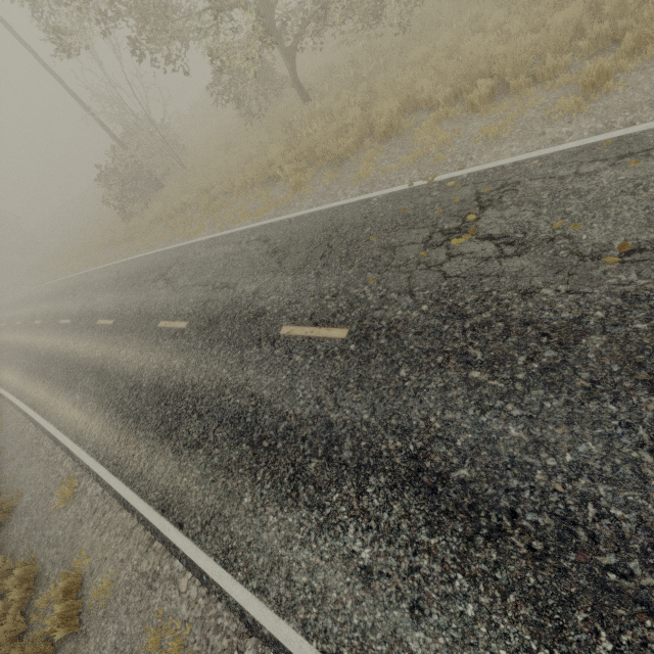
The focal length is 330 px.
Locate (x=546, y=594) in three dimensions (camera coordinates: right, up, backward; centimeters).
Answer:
(174, -212, -259)

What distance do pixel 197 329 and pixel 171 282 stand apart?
364 centimetres

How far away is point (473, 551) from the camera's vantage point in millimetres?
2969

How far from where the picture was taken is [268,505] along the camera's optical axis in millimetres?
4359

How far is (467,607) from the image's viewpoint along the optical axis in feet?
9.20

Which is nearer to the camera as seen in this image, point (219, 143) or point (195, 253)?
point (195, 253)

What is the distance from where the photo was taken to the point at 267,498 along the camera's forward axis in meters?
4.43

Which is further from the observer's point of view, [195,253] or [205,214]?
[205,214]

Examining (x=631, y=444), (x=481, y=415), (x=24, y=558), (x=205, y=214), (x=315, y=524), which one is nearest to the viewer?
(x=631, y=444)

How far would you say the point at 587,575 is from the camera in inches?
99.4

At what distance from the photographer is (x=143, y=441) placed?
21.9 ft

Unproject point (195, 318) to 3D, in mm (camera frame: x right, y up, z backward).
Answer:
(-3310, 219, -8242)

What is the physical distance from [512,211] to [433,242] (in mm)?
1168

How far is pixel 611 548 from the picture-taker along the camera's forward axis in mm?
2529

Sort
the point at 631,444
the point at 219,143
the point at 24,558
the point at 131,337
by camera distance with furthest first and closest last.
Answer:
1. the point at 219,143
2. the point at 131,337
3. the point at 24,558
4. the point at 631,444

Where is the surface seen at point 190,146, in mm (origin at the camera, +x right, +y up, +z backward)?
(-9660, 12772, -23156)

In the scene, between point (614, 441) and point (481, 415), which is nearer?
point (614, 441)

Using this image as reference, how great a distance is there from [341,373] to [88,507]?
20.9 feet

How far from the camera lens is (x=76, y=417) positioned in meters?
9.03

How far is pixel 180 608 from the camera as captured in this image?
4469mm
